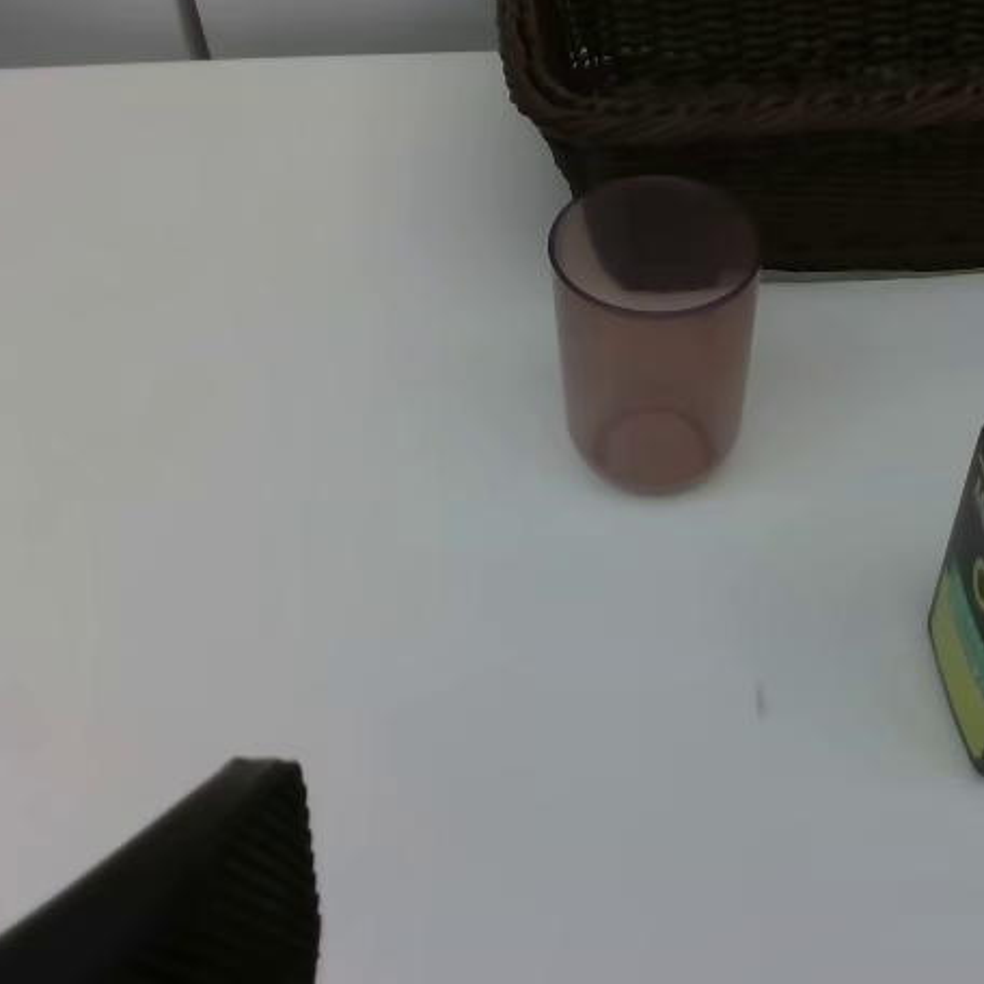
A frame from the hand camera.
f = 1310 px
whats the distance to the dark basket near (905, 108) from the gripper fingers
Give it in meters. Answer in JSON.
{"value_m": 0.382}
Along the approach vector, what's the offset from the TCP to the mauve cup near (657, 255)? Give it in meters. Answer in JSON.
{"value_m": 0.329}
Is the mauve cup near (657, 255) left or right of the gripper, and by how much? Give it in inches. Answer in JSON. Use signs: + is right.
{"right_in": -0.4}
